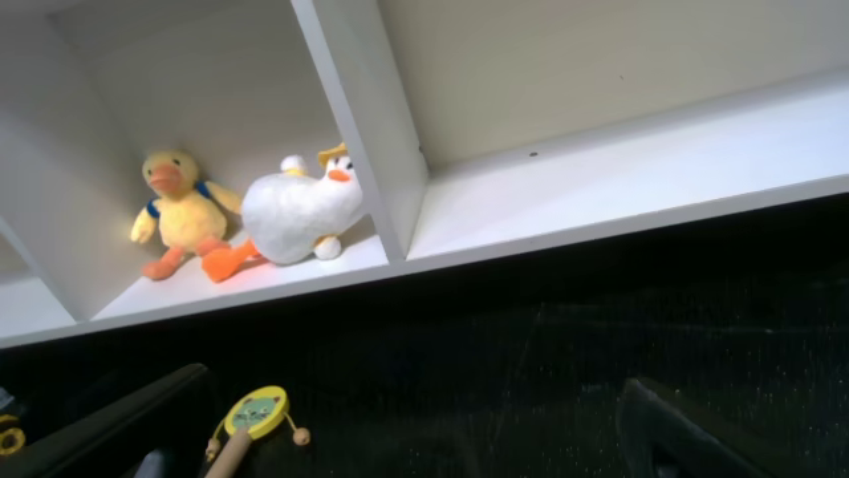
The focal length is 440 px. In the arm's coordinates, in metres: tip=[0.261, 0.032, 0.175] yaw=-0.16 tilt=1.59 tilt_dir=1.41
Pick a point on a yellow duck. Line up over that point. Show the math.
Yellow duck: at (193, 221)
Going straight down, the gripper lands: below the image
Error right in the image: about -0.266 m
Error up in the image: about 0.327 m
Image right, in the arm's axes = (cos(yaw), sin(yaw)) = (cos(-0.16), sin(-0.16)) = (0.987, -0.159)
Image up, in the arm's axes = (-sin(yaw), cos(yaw)) = (0.159, 0.987)
Move = error right * image right + error up * image up = -0.266 * (0.987, -0.159) + 0.327 * (0.159, 0.987) = (-0.211, 0.365) m
New position = tip + move = (0.261, 0.032) + (-0.211, 0.365) = (0.050, 0.397) m
Distance to move = sqrt((-0.211)^2 + 0.365^2) = 0.422 m
Lined up before moving (within 0.02 m)? 0.422 >= 0.02, so no
